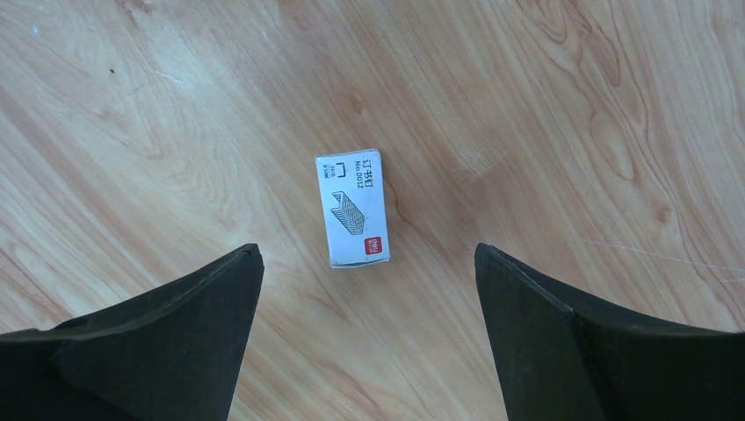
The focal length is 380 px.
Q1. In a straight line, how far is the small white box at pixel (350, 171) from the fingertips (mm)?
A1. 45 millimeters

